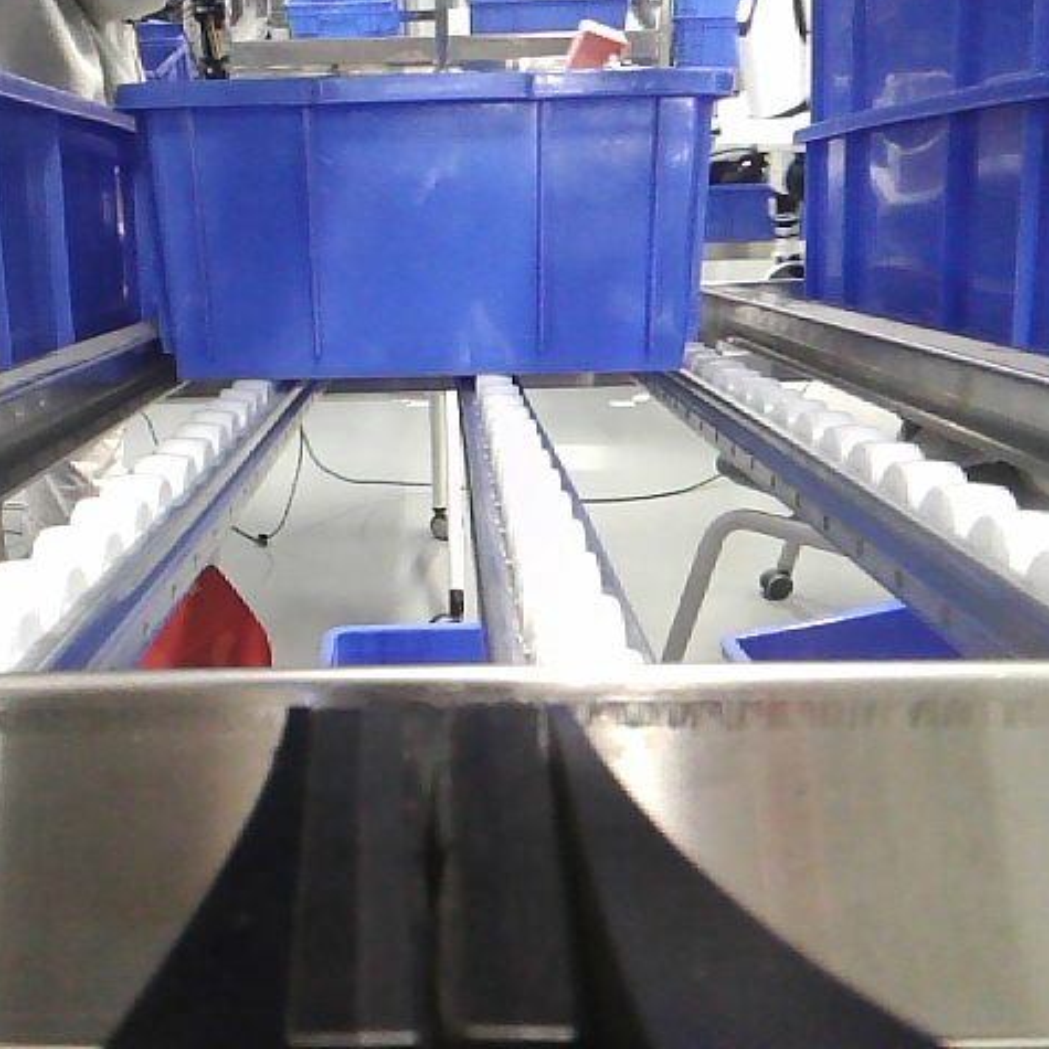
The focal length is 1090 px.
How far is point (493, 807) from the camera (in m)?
0.091
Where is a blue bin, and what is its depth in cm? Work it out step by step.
Location: (414, 221)
Edge pixels: (161, 231), (702, 218)
Size in pixels = sqrt((702 - 161)^2 + (231 - 218)^2) = 541 px
Actual size: about 33.8 cm
Distance from the camera = focal length * actual size / size in pixels = 1090 * 33.8 / 541 = 68.1 cm
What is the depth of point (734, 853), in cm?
19.1
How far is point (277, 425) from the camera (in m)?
0.640
